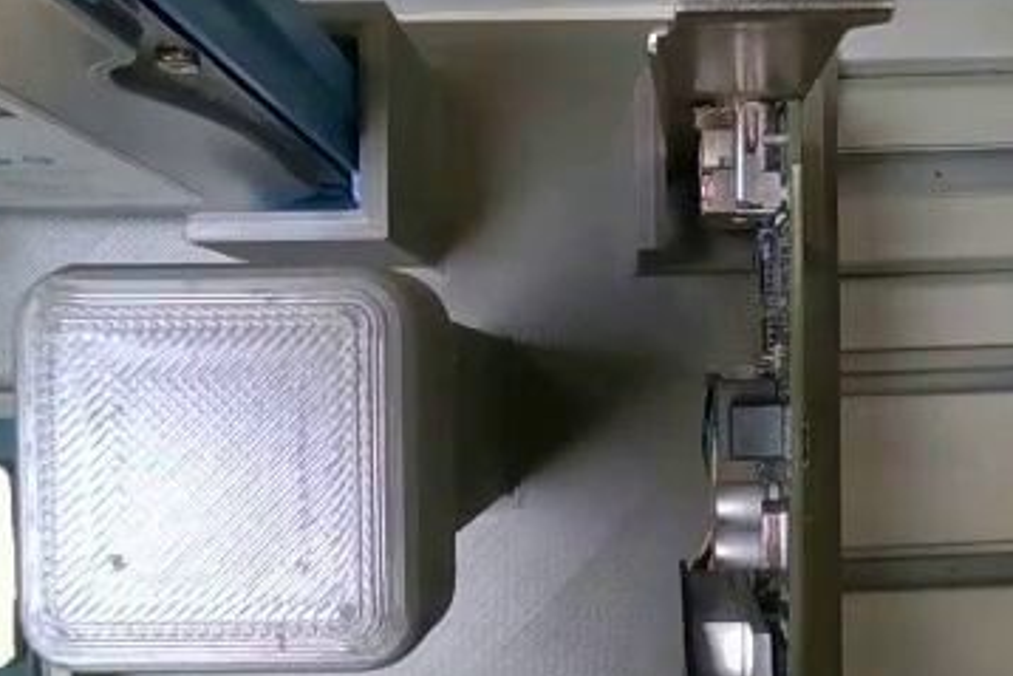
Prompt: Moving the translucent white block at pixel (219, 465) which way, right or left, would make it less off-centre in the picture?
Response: right

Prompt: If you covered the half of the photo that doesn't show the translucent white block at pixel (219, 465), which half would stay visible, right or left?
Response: left

